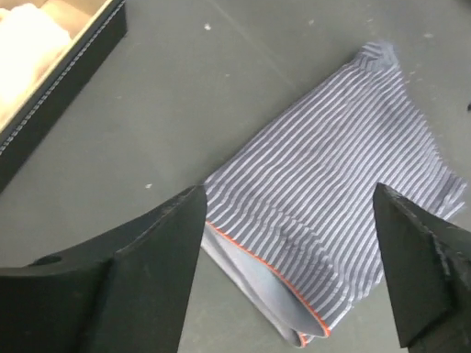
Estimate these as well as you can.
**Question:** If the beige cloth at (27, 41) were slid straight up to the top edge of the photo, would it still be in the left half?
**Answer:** yes

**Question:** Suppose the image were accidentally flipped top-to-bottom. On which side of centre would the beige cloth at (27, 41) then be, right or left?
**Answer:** left

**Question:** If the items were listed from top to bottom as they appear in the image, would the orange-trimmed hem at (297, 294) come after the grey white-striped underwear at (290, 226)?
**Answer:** yes

